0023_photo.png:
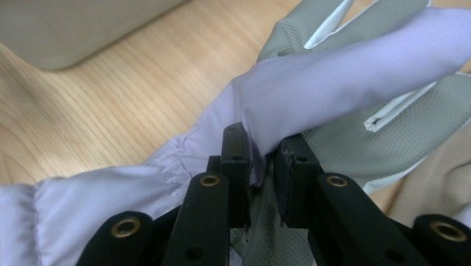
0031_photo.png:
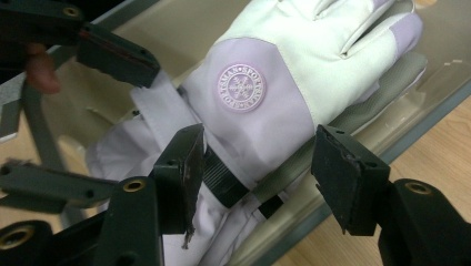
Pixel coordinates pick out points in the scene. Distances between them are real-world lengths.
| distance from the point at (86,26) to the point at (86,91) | 89 millimeters |
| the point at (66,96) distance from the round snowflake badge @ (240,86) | 133 millimeters |
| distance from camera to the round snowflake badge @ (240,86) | 142 millimeters |
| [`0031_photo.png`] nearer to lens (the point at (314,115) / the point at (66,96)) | the point at (314,115) |
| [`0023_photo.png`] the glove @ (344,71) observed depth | 85 millimeters |
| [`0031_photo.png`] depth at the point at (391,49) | 138 millimeters |
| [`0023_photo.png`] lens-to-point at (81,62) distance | 199 millimeters |
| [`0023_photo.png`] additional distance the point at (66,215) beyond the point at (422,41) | 70 millimeters |
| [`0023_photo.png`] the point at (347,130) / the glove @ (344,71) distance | 64 millimeters |
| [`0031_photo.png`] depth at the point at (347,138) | 87 millimeters |
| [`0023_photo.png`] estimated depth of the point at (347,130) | 139 millimeters |
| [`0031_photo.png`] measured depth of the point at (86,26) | 116 millimeters |
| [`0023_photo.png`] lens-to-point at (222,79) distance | 205 millimeters |
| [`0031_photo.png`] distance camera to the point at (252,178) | 131 millimeters |
